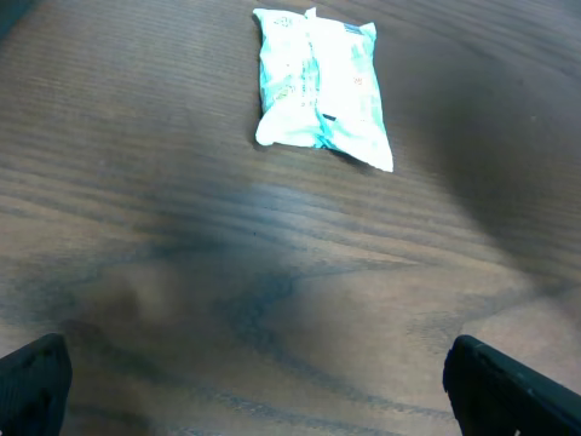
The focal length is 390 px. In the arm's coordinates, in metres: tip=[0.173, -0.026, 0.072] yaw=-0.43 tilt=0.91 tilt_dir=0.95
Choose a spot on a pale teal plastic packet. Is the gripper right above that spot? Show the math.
Pale teal plastic packet: at (320, 92)
Spot straight below the gripper: (204, 375)
Gap right in the image ≈ 0.058 m
Gap up in the image ≈ 0.159 m
Image right, in the arm's axes = (cos(yaw), sin(yaw)) = (cos(-0.43), sin(-0.43)) = (0.909, -0.417)
Image up, in the arm's axes = (-sin(yaw), cos(yaw)) = (0.417, 0.909)
Move = gap right × image right + gap up × image up = 0.058 × (0.909, -0.417) + 0.159 × (0.417, 0.909) = (0.119, 0.120) m
Target = tip + move = (0.173, -0.026) + (0.119, 0.120) = (0.292, 0.094) m
Distance to move = √(0.119² + 0.120²) = 0.169 m
Lined up (within 0.02 m)? 0.169 ≥ 0.02, so no
